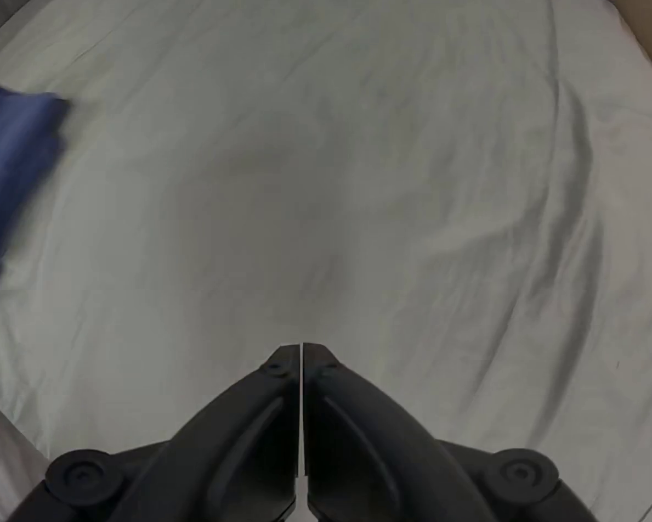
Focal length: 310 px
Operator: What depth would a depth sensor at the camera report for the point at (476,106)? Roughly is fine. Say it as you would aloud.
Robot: Twenty-two centimetres.
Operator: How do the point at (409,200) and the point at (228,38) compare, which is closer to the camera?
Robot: The point at (409,200).
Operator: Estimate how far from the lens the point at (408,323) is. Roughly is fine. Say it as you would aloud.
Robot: Seventeen centimetres.
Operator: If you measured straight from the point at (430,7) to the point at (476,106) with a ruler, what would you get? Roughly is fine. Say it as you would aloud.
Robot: Sixteen centimetres.
